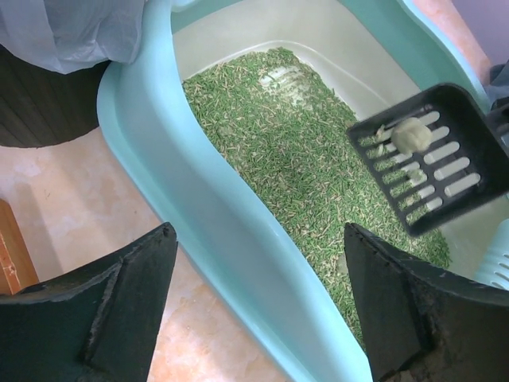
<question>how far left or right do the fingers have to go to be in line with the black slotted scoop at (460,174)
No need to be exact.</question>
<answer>About 16 centimetres right, I think.</answer>
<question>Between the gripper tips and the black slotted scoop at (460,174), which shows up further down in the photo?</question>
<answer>In the photo, the gripper tips appear further down.</answer>
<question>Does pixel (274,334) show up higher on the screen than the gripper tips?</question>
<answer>No.</answer>
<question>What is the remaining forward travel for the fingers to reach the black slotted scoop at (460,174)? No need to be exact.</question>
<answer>It's 9 centimetres.</answer>
